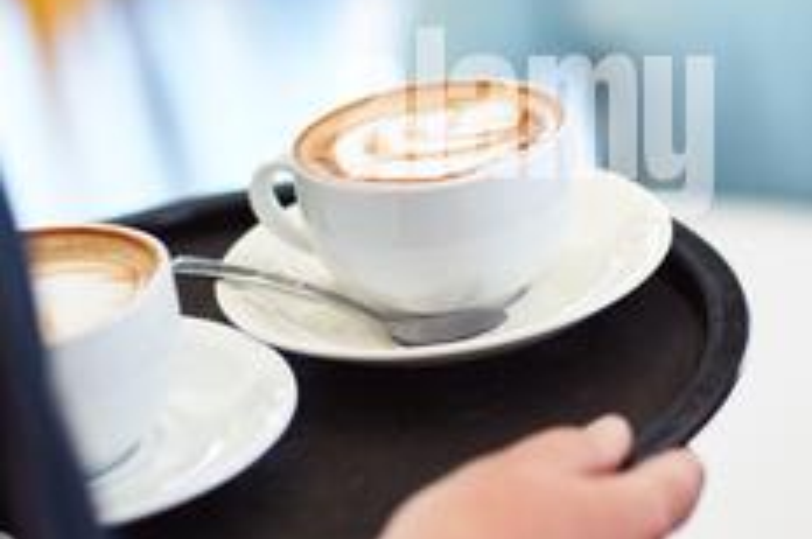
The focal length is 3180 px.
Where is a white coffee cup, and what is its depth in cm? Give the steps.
Pixel: (428, 194)
Edge pixels: (257, 215), (568, 176)
Size in pixels = √((568 − 257)² + (215 − 176)²) = 313 px
Actual size ≈ 10.8 cm
Depth = focal length × actual size ÷ size in pixels = 3180 × 10.8 ÷ 313 = 109.7 cm
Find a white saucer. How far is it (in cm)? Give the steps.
Pixel: (533, 316)
Edge pixels: (239, 327), (670, 246)
Size in pixels = √((670 − 239)² + (327 − 246)²) = 439 px
Actual size ≈ 15.5 cm
Depth = focal length × actual size ÷ size in pixels = 3180 × 15.5 ÷ 439 = 112.3 cm
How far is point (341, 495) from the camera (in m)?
1.069
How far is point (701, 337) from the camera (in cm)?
111.5
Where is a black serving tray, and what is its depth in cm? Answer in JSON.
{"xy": [418, 425], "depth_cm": 109.7}
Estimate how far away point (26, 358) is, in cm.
89.8
